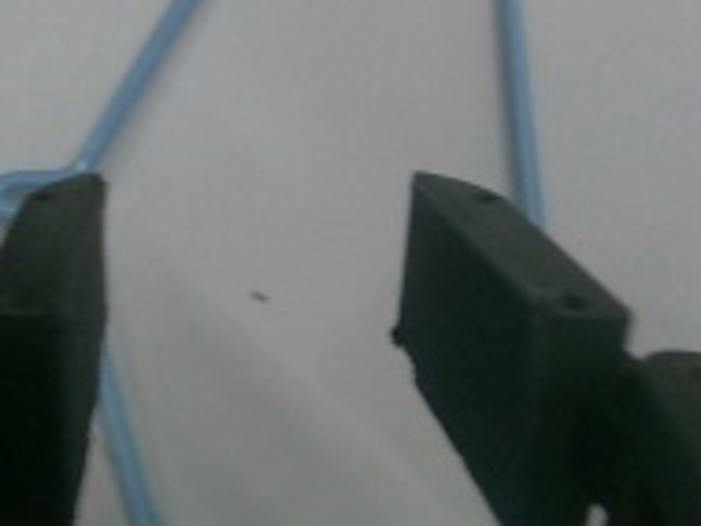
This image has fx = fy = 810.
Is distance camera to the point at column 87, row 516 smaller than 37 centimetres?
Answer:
Yes
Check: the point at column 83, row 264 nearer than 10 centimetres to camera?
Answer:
Yes
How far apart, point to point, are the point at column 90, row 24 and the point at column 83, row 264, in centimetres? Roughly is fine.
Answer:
12 centimetres
